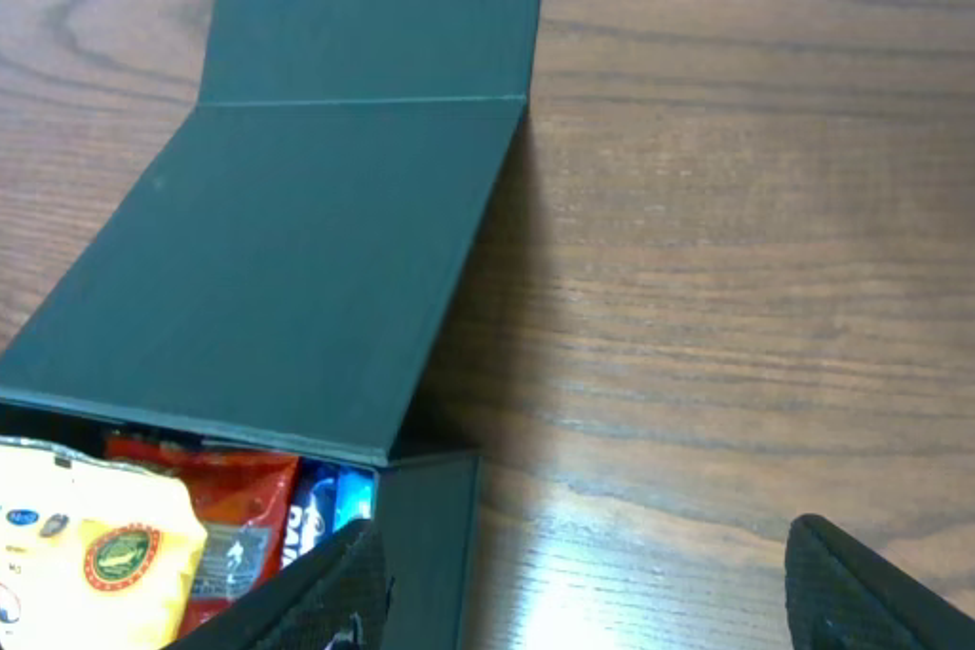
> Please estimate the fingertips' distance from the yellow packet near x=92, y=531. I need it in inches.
9.3
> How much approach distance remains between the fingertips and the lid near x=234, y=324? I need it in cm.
16.0
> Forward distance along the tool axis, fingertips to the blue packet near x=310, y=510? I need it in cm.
13.7
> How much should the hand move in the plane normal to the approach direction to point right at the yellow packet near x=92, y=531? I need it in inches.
7.4 left; 3.7 down
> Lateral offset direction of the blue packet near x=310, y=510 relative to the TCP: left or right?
left
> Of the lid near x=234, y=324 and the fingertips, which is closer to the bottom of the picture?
the fingertips
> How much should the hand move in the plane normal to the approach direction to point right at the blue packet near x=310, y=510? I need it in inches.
4.5 left; 4.1 down
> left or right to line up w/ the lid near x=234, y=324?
left
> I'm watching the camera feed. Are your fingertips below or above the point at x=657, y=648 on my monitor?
above
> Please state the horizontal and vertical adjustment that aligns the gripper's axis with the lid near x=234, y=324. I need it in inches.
5.6 left; 1.1 down
